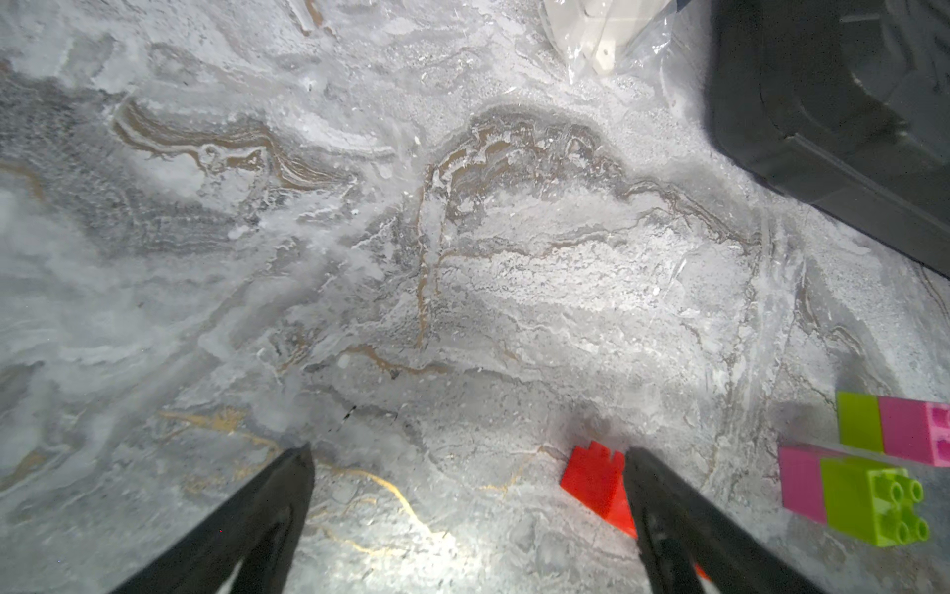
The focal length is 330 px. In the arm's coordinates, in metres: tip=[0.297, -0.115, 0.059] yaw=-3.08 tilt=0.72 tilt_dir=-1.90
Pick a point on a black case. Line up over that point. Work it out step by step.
Black case: pixel (847, 128)
Where the gripper would land: (431, 428)
Offset right in the image ≈ 0.197 m
Offset up in the image ≈ 0.132 m
Image right, in the arm's axes = (cos(yaw), sin(yaw)) = (cos(-3.08), sin(-3.08)) = (-0.998, -0.062)
Image up, in the arm's axes = (-sin(yaw), cos(yaw)) = (0.062, -0.998)
Move = offset right · image right + offset up · image up = 0.197 · (-0.998, -0.062) + 0.132 · (0.062, -0.998) = (-0.188, -0.144) m
Goal = tip + move = (0.297, -0.115) + (-0.188, -0.144) = (0.109, -0.259) m
Distance to move = √((-0.188)² + (-0.144)²) = 0.237 m
Lined up to begin with (within 0.02 m)? 0.237 ≥ 0.02, so no
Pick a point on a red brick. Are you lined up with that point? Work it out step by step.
Red brick: pixel (591, 477)
Where the gripper would land: (431, 428)
Offset right in the image ≈ 0.066 m
Offset up in the image ≈ -0.019 m
Image right, in the arm's axes = (cos(yaw), sin(yaw)) = (cos(-3.08), sin(-3.08)) = (-0.998, -0.062)
Image up, in the arm's axes = (-sin(yaw), cos(yaw)) = (0.062, -0.998)
Move = offset right · image right + offset up · image up = 0.066 · (-0.998, -0.062) + (-0.019) · (0.062, -0.998) = (-0.067, 0.015) m
Goal = tip + move = (0.297, -0.115) + (-0.067, 0.015) = (0.230, -0.100) m
Distance to move = √((-0.067)² + 0.015²) = 0.069 m
Lined up (within 0.02 m)? 0.069 ≥ 0.02, so no
